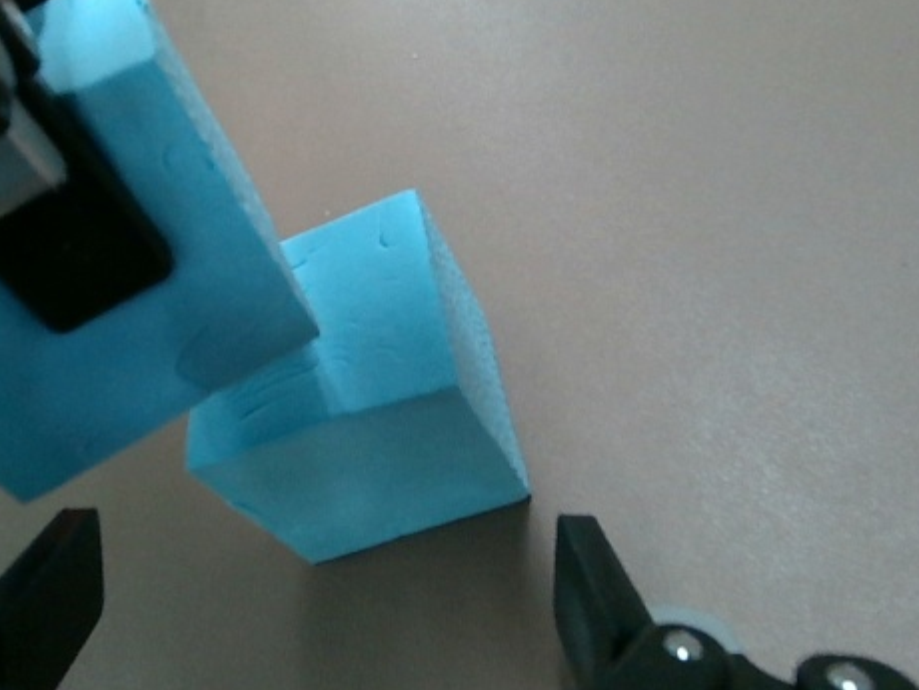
Compute the left/right, up/down and forward/back components of the move to the grainy sky-blue foam cube at column 366, row 441, in the hand frame.
Right: 0.7 cm / up: 1.8 cm / forward: 0.5 cm
